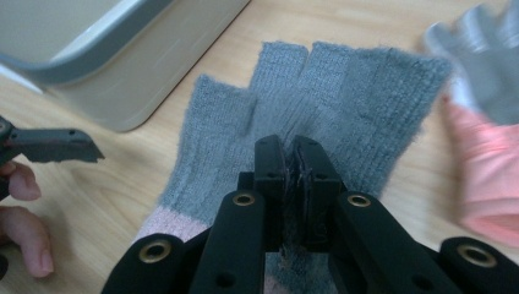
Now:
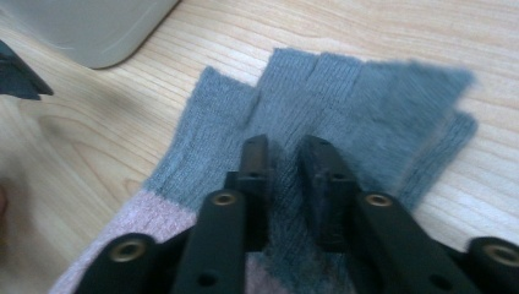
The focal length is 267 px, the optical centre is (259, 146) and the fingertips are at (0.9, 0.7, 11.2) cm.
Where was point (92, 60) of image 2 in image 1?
[118, 128]
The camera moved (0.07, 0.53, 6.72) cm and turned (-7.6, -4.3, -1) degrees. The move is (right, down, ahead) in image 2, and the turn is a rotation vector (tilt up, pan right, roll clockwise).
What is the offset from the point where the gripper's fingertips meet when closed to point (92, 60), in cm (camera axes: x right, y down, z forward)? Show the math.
Match in image 1: (118, 128)
Lens distortion: small
Without the rotation = (118, 128) rotated by (7.6, 4.3, 1) degrees = (141, 91)
Disparity in x = 141 − 92 = 49 px
Pixels from centre = 141 − 259 = -118 px
Depth = (focal length × move right − pixels from centre × move ahead) ÷ disparity = (267 × 0.07 − (-118) × 6.72) ÷ 49 = (18.69 − (-792.96)) ÷ 49 = 811.65 ÷ 49 = 16.6 cm
Right of the camera = (x − centre x) × depth ÷ focal length = (92 − 259) × 16.6 ÷ 267 = -10.4 cm
Down from the camera = (y − centre y) × depth ÷ focal length = (60 − 146) × 16.6 ÷ 267 = -5.3 cm
Offset = (right, down, depth) − fingertips = (-10.4, -5.3, 16.6) − (0.9, 0.7, 11.2) = (-11.3, -6.0, 5.4) cm
Between the fingers? no
